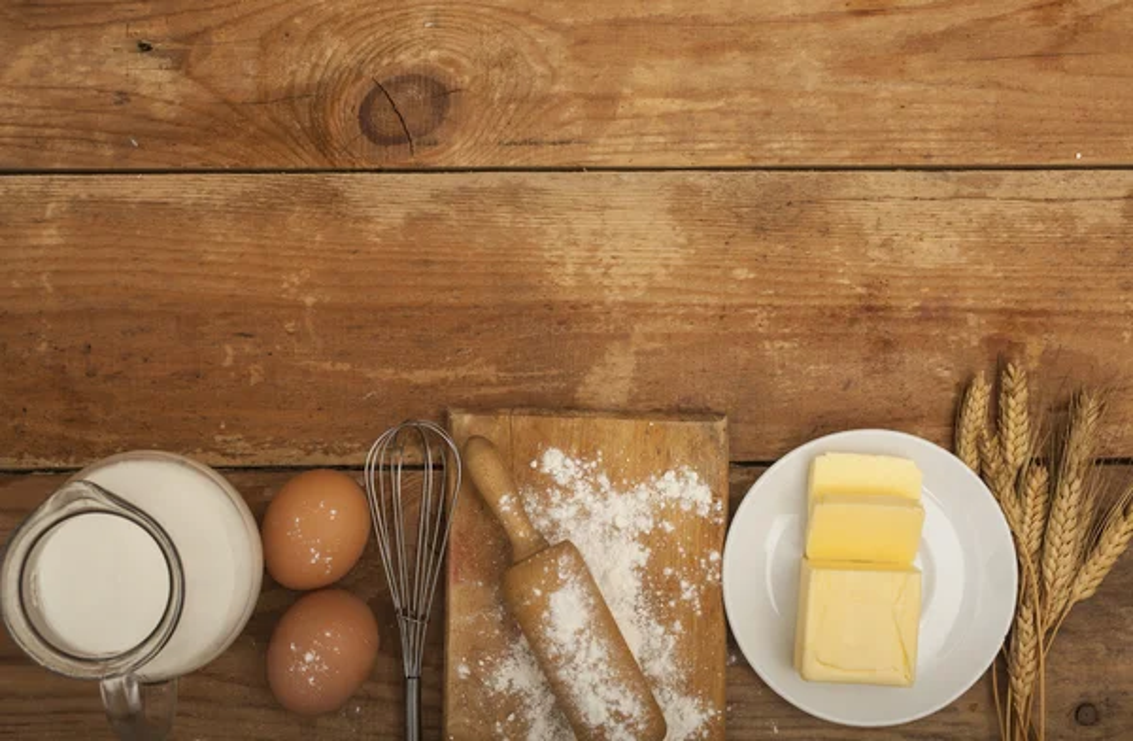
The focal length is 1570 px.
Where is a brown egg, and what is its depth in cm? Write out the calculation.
Location: (321, 651)
Edge pixels: (289, 709), (354, 596)
Span in the image = √((354 − 289)² + (709 − 596)²) = 130 px
True span ≈ 5.9 cm
Depth = focal length × true span ÷ span in the image = 1570 × 5.9 ÷ 130 = 71.3 cm
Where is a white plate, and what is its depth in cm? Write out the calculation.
Location: (943, 562)
Edge pixels: (724, 577), (1014, 588)
Span in the image = √((1014 − 724)² + (588 − 577)²) = 290 px
True span ≈ 13.5 cm
Depth = focal length × true span ÷ span in the image = 1570 × 13.5 ÷ 290 = 73.1 cm
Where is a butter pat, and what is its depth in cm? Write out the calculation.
Location: (858, 622)
Edge pixels: (799, 619), (918, 628)
Span in the image = √((918 − 799)² + (628 − 619)²) = 119 px
True span ≈ 5.3 cm
Depth = focal length × true span ÷ span in the image = 1570 × 5.3 ÷ 119 = 69.9 cm
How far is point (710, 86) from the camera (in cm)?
75.0
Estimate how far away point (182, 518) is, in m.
0.665
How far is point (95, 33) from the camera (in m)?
0.750
